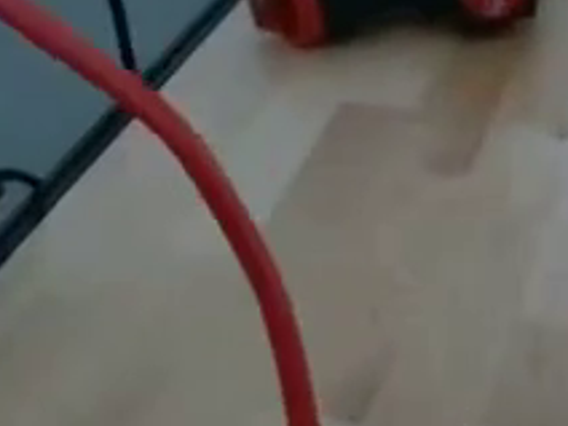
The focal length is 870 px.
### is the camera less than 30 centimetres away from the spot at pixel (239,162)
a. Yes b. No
b.

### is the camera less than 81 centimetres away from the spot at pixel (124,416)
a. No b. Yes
b.

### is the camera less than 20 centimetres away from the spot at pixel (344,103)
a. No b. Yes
a.

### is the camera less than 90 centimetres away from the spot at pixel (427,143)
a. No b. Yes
b.

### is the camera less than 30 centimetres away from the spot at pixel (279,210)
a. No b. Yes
a.

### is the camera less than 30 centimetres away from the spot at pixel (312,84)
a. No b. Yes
a.

